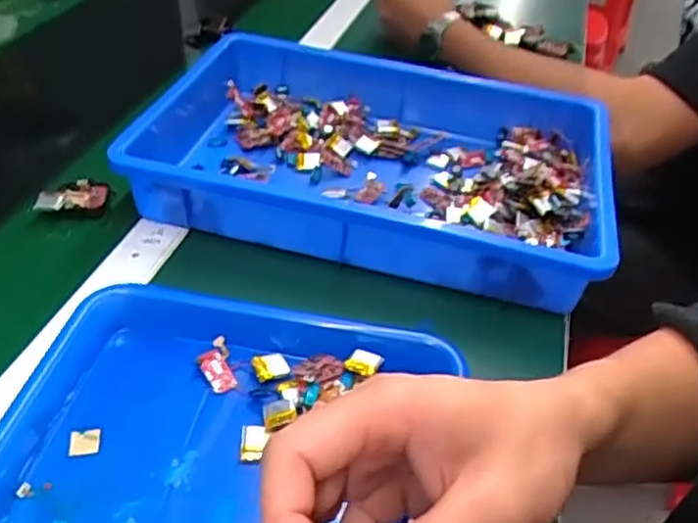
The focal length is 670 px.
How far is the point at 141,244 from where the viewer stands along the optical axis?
51.3 cm

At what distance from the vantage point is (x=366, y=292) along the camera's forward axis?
492 millimetres

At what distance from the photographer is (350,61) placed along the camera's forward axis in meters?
0.649

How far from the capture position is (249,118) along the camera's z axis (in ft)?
2.058

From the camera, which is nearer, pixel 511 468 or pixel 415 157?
pixel 511 468

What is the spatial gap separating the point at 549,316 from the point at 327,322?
0.170 m

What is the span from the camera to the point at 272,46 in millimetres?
648

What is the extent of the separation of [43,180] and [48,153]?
0.074m

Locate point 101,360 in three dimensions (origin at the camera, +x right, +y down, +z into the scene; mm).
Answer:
(-154, 62, 418)

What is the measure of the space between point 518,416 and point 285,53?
50.6 centimetres

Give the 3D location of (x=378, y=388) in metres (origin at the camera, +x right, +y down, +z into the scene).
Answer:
(0.010, 0.044, 0.233)

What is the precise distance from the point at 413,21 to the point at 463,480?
2.237 ft

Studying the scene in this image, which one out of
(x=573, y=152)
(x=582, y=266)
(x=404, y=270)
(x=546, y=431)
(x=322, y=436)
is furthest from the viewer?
(x=573, y=152)

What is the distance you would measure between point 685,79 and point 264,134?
1.202ft

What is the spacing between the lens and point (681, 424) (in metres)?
0.337

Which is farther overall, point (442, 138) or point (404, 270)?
point (442, 138)

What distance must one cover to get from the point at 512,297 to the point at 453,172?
0.502ft

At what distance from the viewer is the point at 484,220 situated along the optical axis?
53.3 centimetres

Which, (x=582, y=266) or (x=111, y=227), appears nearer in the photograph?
(x=582, y=266)

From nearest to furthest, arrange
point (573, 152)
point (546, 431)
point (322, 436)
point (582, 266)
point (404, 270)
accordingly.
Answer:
point (322, 436) < point (546, 431) < point (582, 266) < point (404, 270) < point (573, 152)

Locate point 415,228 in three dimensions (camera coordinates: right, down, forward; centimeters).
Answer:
(4.5, -2.2, 45.6)

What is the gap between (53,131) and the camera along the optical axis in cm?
130.6

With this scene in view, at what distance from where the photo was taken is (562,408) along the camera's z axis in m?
0.255
